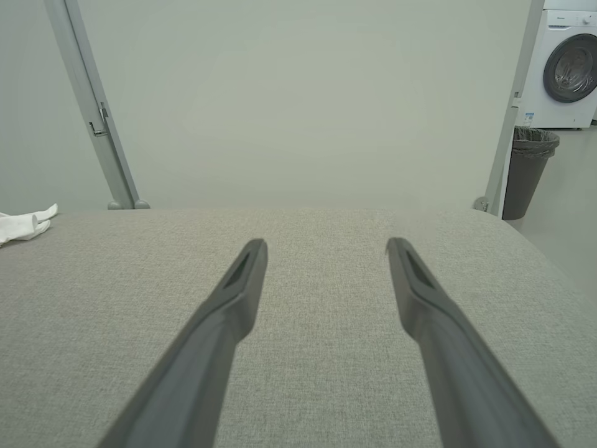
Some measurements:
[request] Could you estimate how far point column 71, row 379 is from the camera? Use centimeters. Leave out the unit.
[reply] 23.2
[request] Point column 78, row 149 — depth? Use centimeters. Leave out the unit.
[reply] 77.9
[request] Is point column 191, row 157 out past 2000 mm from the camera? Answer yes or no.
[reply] No.
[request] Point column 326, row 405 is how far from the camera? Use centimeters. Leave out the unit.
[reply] 20.7
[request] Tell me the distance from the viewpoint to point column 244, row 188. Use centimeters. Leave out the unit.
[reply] 81.1
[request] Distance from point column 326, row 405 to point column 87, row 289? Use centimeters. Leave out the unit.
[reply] 26.0
